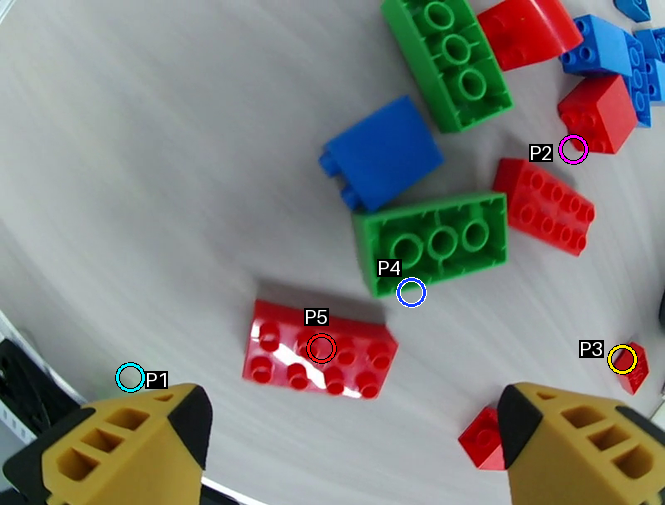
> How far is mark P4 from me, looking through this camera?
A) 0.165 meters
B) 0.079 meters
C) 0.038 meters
A) 0.165 meters
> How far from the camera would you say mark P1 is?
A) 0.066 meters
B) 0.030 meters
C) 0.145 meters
C) 0.145 meters
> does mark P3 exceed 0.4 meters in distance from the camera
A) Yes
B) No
B) No
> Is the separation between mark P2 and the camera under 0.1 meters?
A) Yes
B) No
B) No
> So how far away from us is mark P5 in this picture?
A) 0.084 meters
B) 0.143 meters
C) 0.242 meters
B) 0.143 meters
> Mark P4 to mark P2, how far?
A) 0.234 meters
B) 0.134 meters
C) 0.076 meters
B) 0.134 meters
